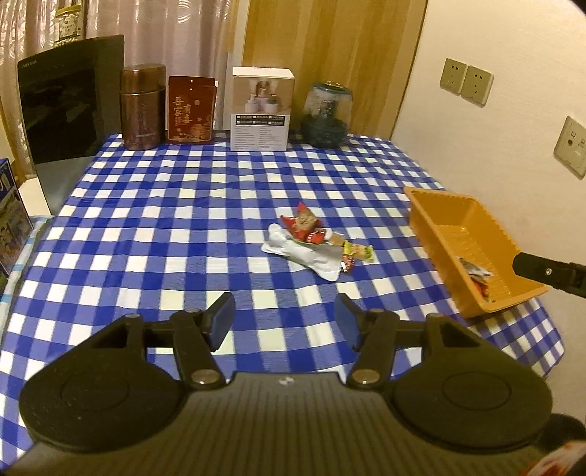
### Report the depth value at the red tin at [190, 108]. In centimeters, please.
54cm.

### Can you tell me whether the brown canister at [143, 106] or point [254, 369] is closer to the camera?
Point [254, 369].

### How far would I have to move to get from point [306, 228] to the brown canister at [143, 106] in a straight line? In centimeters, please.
44cm.

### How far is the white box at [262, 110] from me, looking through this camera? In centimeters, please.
55cm.

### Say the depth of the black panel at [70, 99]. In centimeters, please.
56cm.

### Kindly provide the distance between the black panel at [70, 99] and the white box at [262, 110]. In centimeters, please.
61cm.

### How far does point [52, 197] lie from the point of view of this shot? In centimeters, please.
71cm.

